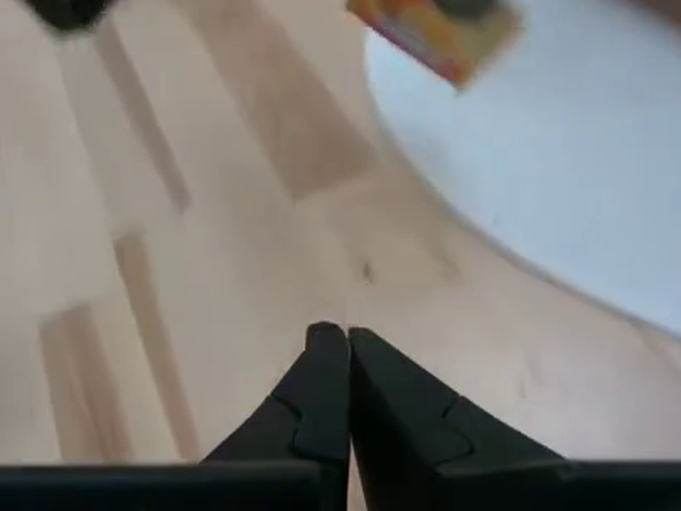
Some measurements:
dist point [83, 452] to point [381, 7]? Answer in millimeters.
201
How far is it from point [255, 220] over to point [466, 144]? Answer in millimeters.
105
So how far away from us is point [83, 452] in this picture? Answer in millimeters.
200
Find how much deeper point [481, 107] is than point [381, 7] in this image. Answer in millimeters.
69
